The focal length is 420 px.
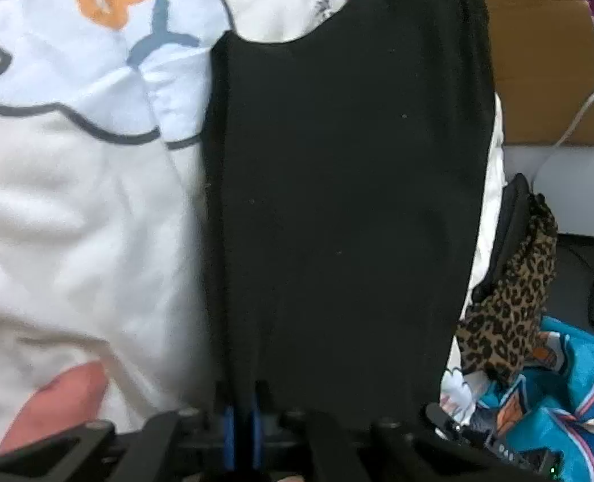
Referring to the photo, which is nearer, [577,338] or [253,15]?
[253,15]

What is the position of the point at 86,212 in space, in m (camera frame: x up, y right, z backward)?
(0.012, -0.074, -0.135)

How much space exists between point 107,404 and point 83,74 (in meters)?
0.129

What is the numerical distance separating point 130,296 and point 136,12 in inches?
4.76

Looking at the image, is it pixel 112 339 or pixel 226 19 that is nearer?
pixel 112 339

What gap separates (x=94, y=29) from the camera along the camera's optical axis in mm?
137

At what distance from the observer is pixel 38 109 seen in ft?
0.399

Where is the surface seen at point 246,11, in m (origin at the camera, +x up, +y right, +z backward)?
(0.122, -0.022, -0.196)

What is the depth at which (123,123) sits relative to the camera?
0.147 m

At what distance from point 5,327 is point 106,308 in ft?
0.127

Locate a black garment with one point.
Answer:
[345, 211]

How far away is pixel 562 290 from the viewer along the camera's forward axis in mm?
1113

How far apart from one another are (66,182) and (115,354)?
0.067 meters

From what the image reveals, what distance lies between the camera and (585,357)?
2.491ft

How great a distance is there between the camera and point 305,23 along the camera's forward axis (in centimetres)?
23.1

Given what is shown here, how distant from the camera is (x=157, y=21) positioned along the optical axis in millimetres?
158

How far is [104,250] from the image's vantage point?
14.0 centimetres

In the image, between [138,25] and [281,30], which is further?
[281,30]
